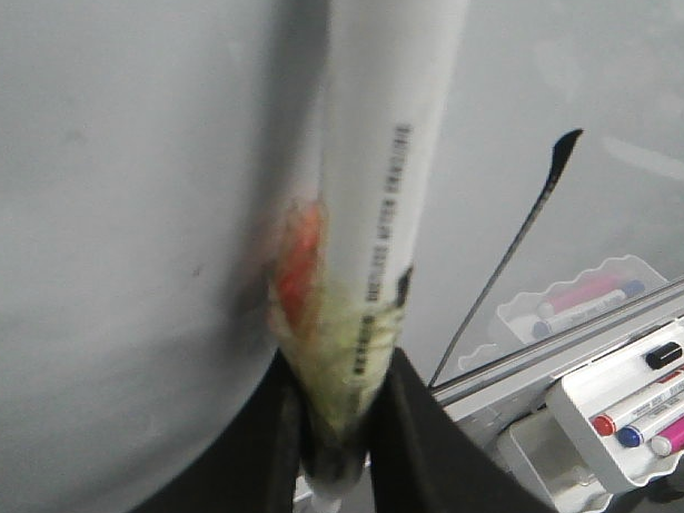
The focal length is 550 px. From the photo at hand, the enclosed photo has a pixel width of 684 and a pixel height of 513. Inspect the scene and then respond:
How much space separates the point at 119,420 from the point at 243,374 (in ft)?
0.096

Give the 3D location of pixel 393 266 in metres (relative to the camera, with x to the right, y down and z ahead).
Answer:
(0.008, 0.002, 0.084)

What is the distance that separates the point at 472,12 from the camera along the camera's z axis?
0.083 metres

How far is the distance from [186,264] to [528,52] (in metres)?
0.071

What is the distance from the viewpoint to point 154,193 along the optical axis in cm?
7.9

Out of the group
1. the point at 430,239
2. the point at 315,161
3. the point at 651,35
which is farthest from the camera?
the point at 430,239

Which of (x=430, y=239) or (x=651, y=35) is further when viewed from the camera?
(x=430, y=239)

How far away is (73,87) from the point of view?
6.3 cm

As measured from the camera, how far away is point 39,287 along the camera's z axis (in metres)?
0.085

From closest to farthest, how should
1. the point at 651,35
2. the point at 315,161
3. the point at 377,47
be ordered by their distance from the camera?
the point at 377,47 < the point at 315,161 < the point at 651,35

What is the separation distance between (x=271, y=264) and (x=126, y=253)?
2.8 centimetres

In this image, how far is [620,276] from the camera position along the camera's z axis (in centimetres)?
25.4

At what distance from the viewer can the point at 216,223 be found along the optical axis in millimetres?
90

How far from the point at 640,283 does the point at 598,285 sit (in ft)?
0.176

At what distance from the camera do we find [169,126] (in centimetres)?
7.2

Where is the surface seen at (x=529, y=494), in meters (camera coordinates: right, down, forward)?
(0.023, 0.029, 0.069)

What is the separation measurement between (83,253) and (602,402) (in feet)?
1.516

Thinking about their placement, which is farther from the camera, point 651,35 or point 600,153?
point 600,153

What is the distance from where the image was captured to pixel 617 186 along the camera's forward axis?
167 millimetres

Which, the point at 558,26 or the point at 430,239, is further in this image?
the point at 430,239

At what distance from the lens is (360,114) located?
7.1 centimetres

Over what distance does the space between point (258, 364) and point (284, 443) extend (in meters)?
0.059

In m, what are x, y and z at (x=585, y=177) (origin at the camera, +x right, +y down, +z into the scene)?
(0.067, -0.022, 0.150)
